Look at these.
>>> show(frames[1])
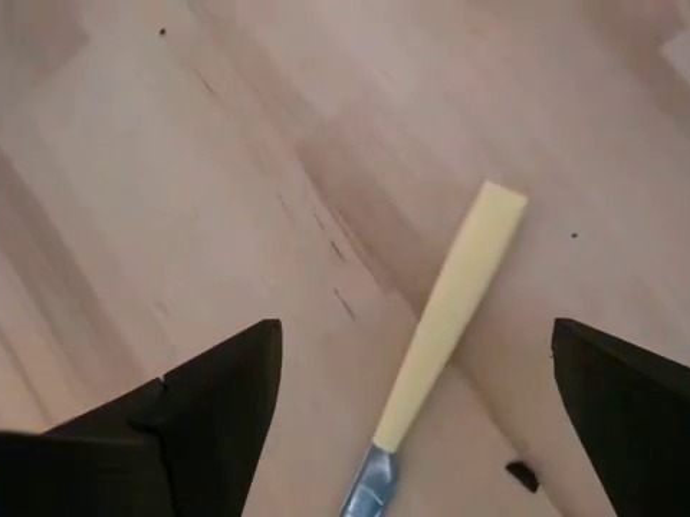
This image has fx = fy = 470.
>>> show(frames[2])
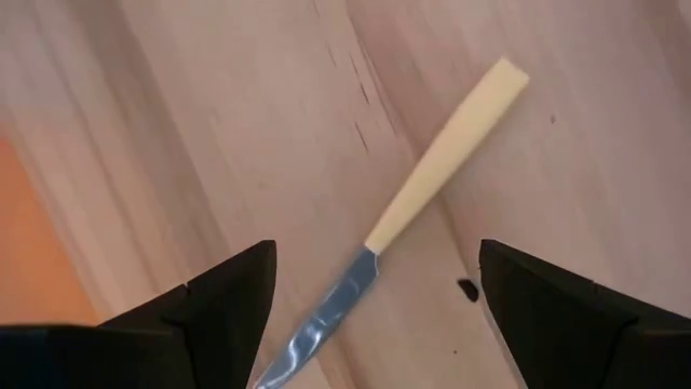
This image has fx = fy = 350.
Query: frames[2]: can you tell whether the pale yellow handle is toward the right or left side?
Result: right
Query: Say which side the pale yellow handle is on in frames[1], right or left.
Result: right
